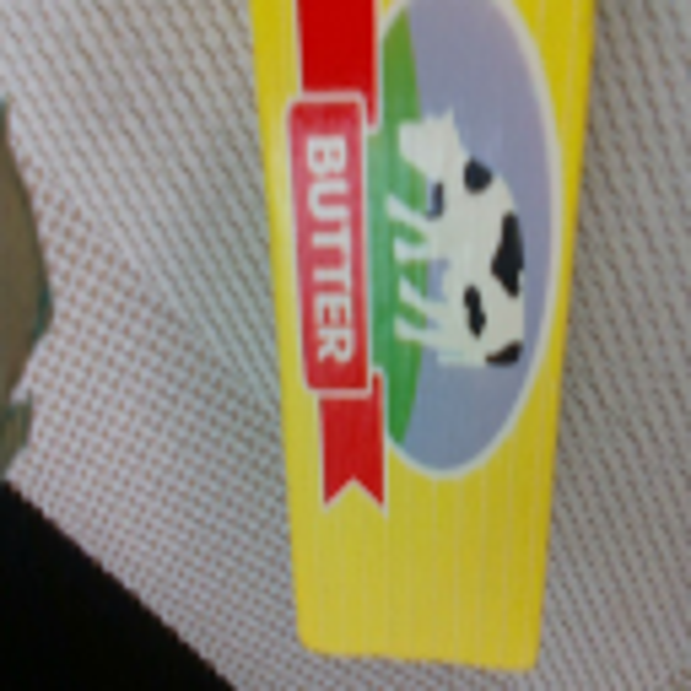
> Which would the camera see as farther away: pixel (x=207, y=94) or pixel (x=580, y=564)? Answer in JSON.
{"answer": "pixel (x=580, y=564)"}
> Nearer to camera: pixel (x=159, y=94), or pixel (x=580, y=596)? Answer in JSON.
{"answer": "pixel (x=159, y=94)"}
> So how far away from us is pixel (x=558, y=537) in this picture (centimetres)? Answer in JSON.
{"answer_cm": 9.9}
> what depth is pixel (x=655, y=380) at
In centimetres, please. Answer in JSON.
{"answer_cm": 9.2}
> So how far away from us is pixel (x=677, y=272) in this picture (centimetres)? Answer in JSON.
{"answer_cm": 8.8}
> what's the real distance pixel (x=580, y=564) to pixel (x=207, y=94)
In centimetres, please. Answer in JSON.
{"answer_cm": 7.3}
